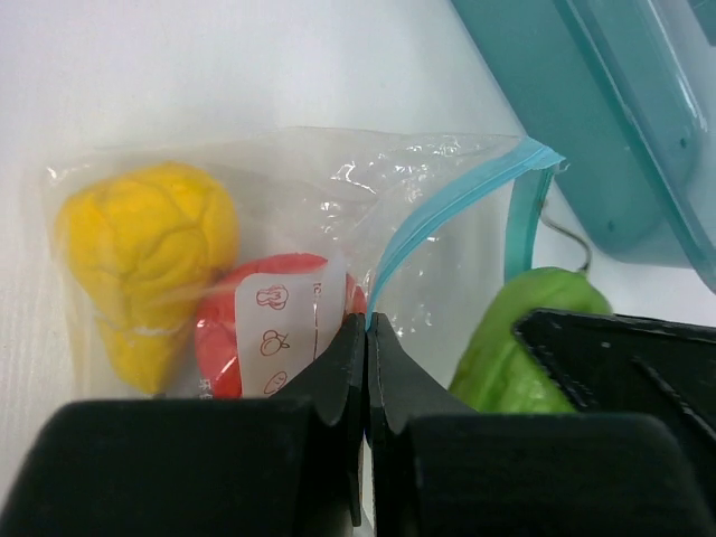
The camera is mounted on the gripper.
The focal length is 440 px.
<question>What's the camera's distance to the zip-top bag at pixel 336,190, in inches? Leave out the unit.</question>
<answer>9.0</answer>
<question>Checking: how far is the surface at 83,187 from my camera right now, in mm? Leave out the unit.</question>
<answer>181</answer>
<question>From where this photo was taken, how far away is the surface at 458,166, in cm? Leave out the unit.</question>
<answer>26.3</answer>
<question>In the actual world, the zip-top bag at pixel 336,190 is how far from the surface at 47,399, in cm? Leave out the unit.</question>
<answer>15.6</answer>
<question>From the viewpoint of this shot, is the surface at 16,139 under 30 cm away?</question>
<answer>yes</answer>
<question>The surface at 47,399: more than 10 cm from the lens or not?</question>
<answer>yes</answer>
